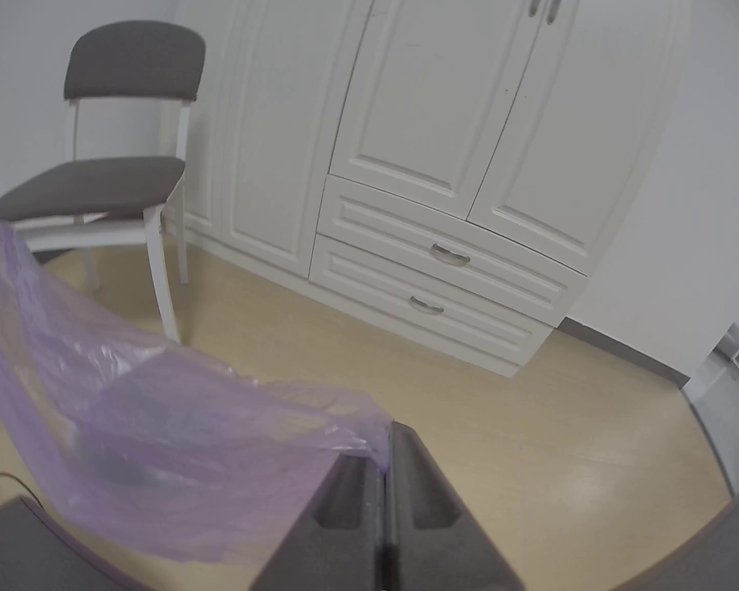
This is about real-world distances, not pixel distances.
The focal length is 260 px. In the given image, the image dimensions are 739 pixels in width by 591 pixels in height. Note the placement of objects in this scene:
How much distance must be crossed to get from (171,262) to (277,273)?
447mm

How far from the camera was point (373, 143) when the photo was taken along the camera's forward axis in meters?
0.624

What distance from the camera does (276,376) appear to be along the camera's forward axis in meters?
0.651

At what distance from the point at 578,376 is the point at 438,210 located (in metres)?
1.001

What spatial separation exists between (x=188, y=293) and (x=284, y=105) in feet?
2.178

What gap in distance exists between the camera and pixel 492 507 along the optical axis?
475mm

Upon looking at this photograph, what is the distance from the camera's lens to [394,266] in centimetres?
77.3

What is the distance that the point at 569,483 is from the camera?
1.764 feet

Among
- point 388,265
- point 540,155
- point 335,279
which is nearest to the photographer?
point 540,155

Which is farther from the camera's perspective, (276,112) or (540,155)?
(276,112)

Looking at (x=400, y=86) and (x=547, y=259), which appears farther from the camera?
(x=547, y=259)

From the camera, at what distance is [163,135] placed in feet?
2.582

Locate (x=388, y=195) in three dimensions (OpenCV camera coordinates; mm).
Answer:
(50, -265, 674)

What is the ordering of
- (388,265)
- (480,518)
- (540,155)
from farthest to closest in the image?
(388,265) → (540,155) → (480,518)

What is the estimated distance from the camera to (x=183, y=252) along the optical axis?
759 mm

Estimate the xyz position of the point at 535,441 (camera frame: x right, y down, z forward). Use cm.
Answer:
(49.4, 44.1, 64.9)

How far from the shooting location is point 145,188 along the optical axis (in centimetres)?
35.1

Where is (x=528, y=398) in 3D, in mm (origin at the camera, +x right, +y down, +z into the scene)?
(546, 358, 795)

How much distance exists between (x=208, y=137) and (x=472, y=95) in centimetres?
83.6

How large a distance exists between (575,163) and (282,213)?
0.837 metres

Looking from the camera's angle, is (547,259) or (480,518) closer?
(480,518)

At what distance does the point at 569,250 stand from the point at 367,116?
631mm

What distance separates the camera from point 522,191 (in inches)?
22.34
